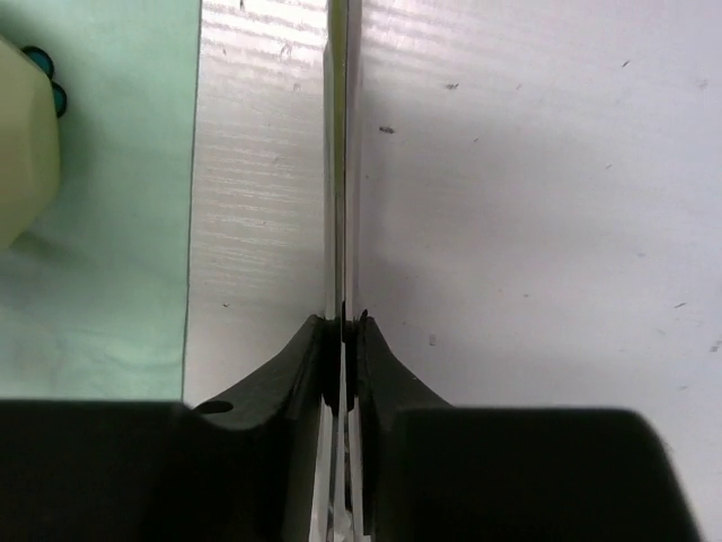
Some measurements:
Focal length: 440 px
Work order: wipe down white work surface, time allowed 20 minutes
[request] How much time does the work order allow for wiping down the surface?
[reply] 20 minutes
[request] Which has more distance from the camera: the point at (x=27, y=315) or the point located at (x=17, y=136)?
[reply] The point at (x=27, y=315)
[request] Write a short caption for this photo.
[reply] A black gripper is lined up with a long, thin, shiny item above a speckled white surface.
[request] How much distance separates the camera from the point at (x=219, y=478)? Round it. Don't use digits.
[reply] Two inches
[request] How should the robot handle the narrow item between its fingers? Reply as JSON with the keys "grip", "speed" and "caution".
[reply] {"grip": "light and even from both sides", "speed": "slow", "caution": "avoid bending or twisting it"}
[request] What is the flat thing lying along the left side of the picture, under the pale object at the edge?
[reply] A light green sheet or cloth
